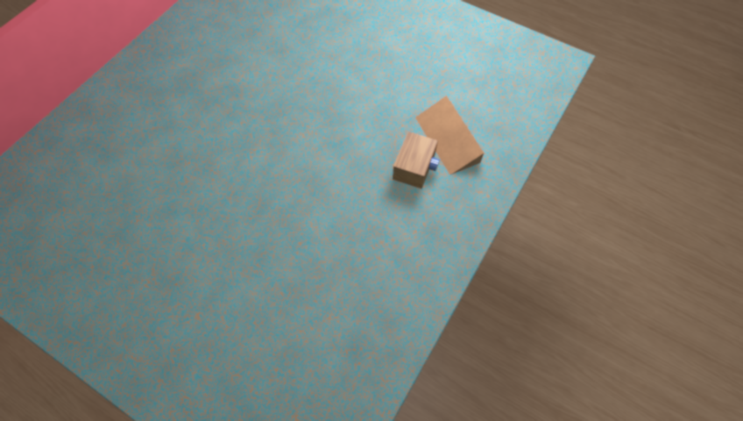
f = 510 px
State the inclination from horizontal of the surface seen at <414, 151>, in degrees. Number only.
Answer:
0
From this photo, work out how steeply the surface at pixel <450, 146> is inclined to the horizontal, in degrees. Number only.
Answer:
28
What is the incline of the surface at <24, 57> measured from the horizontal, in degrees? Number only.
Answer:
90
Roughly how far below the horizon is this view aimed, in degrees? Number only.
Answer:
62
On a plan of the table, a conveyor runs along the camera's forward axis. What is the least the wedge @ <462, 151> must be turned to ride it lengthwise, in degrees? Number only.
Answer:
24
